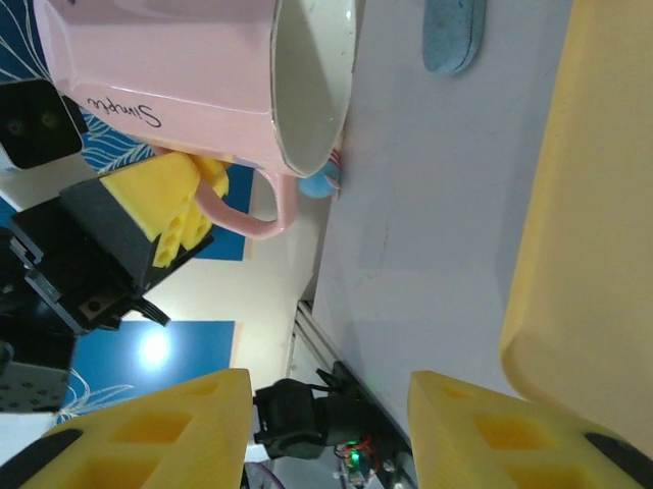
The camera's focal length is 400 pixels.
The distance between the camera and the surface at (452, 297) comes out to 40.9cm.
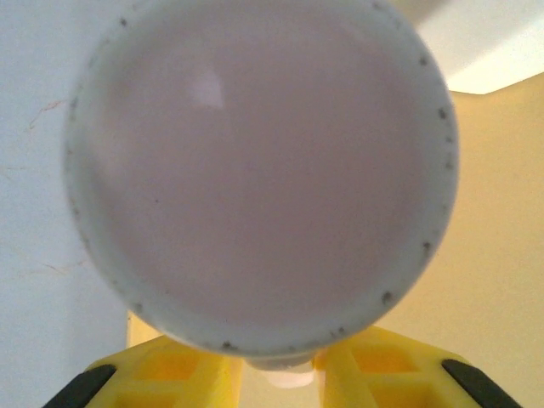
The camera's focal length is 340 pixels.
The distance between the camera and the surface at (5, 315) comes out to 15.8cm.
